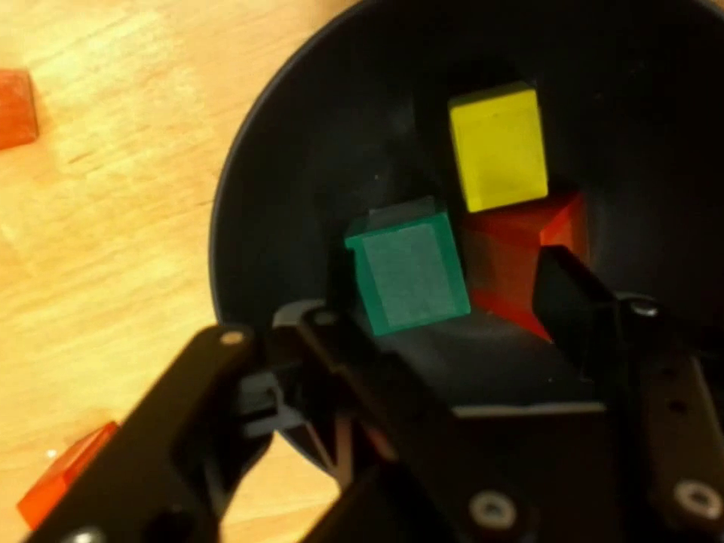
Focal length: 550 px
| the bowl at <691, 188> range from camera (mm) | 181 |
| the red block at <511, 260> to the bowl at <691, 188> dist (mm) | 63 |
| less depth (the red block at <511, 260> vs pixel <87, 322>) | red block at <511, 260> |
